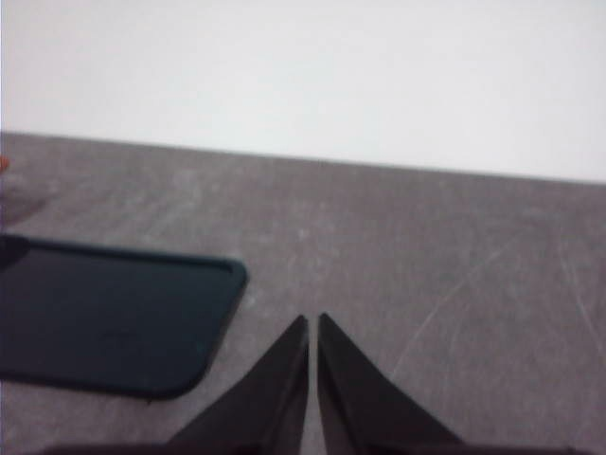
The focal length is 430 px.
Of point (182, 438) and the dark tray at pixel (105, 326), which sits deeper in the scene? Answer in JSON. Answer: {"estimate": "dark tray at pixel (105, 326)"}
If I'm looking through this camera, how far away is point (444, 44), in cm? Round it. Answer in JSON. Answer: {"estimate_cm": 63}
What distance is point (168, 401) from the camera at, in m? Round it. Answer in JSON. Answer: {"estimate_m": 0.27}
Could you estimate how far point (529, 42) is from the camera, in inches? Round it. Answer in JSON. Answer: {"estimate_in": 24}
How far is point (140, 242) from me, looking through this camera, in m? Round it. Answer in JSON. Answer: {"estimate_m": 0.44}
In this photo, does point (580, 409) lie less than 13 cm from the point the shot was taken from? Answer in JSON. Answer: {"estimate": false}
